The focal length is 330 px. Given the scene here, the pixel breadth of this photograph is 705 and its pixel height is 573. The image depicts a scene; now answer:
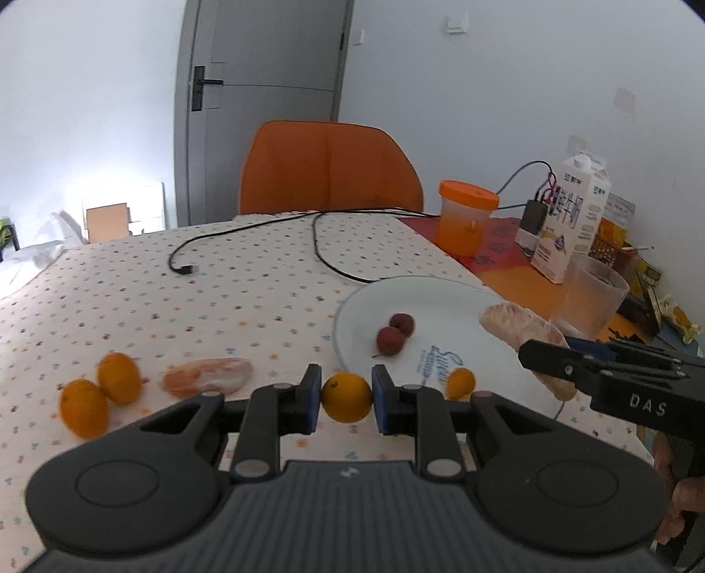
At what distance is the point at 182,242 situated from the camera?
432 millimetres

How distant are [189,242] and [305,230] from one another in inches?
7.18

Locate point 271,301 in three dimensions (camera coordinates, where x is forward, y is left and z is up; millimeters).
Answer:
(337, 81, -7)

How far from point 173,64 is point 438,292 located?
5.298 feet

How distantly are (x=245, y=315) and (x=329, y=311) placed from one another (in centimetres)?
8.5

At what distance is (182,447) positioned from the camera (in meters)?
0.061

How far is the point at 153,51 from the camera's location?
39.51 inches

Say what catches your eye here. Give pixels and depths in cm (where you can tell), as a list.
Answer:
- white plate (441,299): 33.5 cm
- black cable (265,222)
- small orange kumquat (346,396): 12.5 cm
- orange chair (328,167): 78.1 cm
- milk carton (573,216): 42.5 cm
- orange-lidded jar (465,216): 47.8 cm

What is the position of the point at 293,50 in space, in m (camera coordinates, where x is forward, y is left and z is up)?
(1.328, 0.287, 1.256)

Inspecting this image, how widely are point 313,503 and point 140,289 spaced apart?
0.360m

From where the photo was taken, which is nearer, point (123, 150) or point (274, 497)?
point (274, 497)

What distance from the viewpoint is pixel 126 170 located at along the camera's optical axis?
4.139 ft

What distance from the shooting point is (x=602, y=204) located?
41.0 centimetres

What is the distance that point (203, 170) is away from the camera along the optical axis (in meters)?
1.469

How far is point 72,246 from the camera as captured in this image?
3.625 ft

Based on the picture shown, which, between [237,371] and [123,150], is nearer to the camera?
[237,371]

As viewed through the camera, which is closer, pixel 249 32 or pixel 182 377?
pixel 182 377

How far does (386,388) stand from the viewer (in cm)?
11.2
